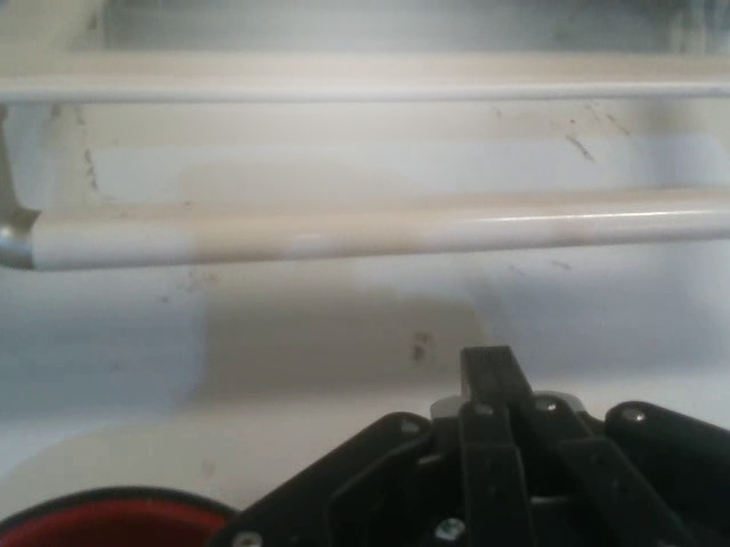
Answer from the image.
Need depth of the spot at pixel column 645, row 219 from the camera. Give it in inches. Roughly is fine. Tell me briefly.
Estimated at 9 inches.
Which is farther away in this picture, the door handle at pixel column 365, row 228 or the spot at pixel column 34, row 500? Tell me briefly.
The spot at pixel column 34, row 500, by depth.
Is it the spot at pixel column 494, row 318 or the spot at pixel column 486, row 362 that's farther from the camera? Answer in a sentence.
The spot at pixel column 494, row 318, it's more distant.
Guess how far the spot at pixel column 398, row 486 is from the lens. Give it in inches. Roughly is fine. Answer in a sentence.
The camera is 5 inches from the spot at pixel column 398, row 486.
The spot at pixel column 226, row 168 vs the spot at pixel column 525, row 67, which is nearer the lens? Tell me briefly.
The spot at pixel column 525, row 67, it seems.
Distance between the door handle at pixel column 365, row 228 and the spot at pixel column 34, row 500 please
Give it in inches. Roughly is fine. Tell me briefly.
Close to 7 inches.
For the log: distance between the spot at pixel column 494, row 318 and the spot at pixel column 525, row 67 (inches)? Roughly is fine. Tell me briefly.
Looks like 6 inches.
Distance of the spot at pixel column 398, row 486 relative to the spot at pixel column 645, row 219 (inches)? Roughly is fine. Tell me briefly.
Estimated: 6 inches.
